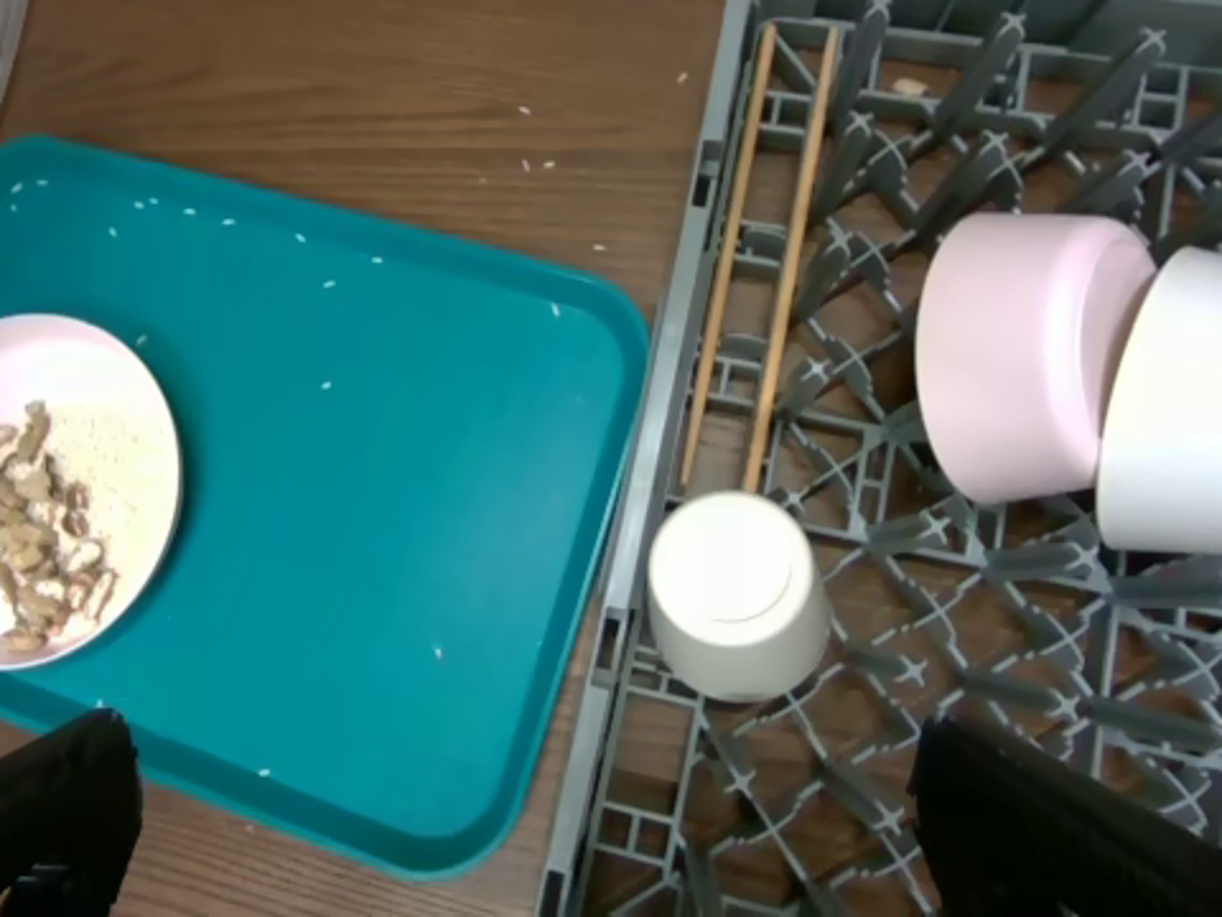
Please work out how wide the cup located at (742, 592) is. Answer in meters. 0.062 m.
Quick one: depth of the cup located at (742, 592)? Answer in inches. 11.3 in.
